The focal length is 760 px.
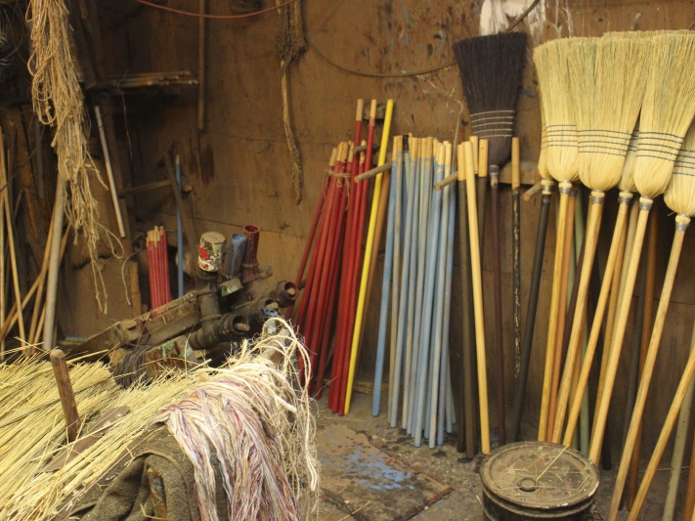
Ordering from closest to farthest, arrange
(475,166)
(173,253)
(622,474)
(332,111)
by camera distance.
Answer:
1. (622,474)
2. (475,166)
3. (332,111)
4. (173,253)

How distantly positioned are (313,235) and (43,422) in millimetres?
2548

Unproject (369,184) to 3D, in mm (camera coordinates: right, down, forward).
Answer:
(122, -434, 4343)

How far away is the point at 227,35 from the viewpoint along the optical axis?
16.8ft

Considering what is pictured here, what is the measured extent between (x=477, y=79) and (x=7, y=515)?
275 centimetres

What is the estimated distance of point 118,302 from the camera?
5567 millimetres

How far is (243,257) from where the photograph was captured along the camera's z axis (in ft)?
13.5

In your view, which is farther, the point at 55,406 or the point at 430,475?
the point at 430,475

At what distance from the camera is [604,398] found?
3147 millimetres

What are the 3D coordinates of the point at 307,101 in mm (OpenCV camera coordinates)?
(-245, -975, 4674)

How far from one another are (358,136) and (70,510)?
9.47 ft

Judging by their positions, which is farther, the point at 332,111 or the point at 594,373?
the point at 332,111

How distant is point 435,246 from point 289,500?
2096 millimetres

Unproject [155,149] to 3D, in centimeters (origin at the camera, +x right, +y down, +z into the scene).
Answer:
(-149, -86, 593)

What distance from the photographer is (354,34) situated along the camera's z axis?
429 cm

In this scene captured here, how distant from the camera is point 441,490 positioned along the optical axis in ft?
12.0

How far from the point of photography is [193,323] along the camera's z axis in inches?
168

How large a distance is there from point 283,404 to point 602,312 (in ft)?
5.63

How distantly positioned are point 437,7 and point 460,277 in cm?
138

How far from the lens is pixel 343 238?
449 cm

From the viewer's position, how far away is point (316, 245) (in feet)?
15.0

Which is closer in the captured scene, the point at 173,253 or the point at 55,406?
the point at 55,406

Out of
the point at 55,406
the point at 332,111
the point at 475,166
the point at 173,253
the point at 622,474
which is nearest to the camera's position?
the point at 55,406
